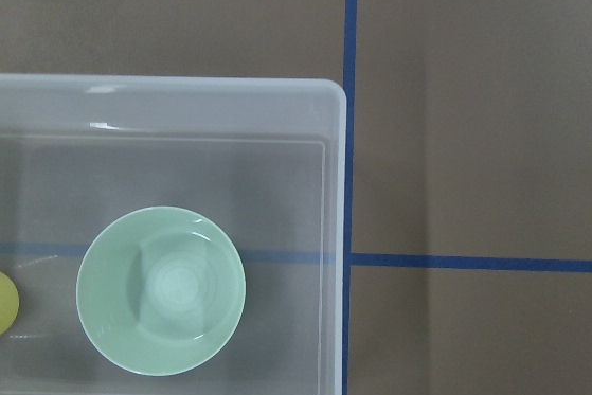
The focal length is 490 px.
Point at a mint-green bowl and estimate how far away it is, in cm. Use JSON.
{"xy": [161, 287], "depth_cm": 39.4}
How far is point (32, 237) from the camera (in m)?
0.399
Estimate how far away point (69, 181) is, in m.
0.404
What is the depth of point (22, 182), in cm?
40.3
